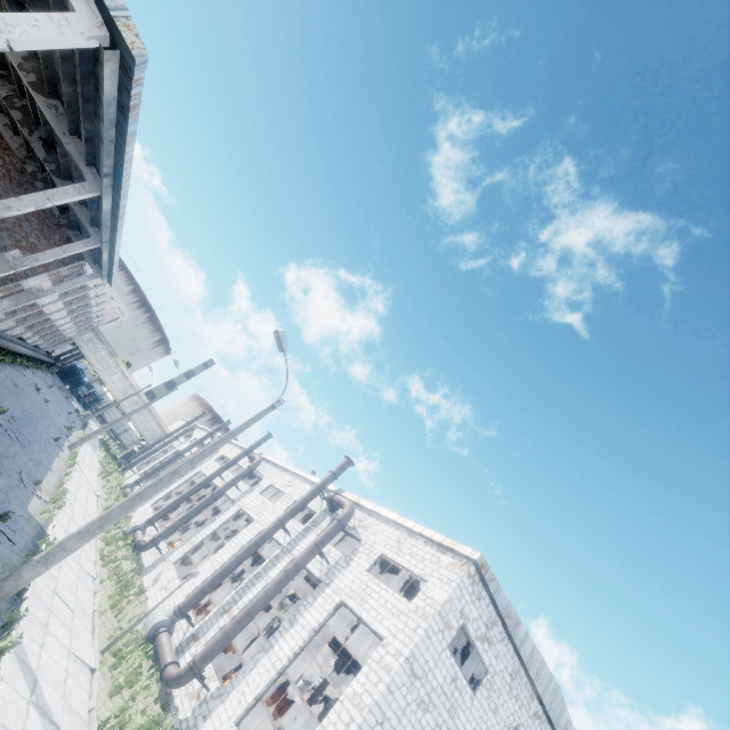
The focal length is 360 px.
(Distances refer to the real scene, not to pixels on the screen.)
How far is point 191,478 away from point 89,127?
33.2 meters

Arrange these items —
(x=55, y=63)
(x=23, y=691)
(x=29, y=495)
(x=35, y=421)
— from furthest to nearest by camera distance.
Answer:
(x=35, y=421)
(x=29, y=495)
(x=55, y=63)
(x=23, y=691)

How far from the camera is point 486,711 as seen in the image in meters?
14.4

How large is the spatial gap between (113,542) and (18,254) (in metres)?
15.8

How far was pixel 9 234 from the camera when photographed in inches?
836

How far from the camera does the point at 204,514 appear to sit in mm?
28062

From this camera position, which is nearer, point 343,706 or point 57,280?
point 343,706

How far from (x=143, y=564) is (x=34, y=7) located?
28.6 meters

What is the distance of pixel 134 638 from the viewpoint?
15.0 metres

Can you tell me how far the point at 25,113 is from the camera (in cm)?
1598

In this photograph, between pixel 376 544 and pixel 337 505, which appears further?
pixel 337 505

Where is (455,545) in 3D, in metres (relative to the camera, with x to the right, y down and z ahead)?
(3.70, 7.37, 14.88)

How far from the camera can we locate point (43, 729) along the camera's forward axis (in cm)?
777

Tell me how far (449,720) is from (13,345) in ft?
116

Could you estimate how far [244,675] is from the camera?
14.1 m

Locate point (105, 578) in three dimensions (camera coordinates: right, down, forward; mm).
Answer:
(-11508, 9485, 16188)

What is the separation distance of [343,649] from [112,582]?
23258mm

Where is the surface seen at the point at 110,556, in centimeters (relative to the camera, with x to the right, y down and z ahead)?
(-1335, 1000, 1911)

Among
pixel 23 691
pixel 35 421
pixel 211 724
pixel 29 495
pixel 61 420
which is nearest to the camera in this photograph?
pixel 23 691

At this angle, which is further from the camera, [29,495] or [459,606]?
[29,495]

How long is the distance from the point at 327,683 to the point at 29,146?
43329 mm

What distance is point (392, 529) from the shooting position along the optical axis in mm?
17609

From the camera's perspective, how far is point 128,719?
414 inches
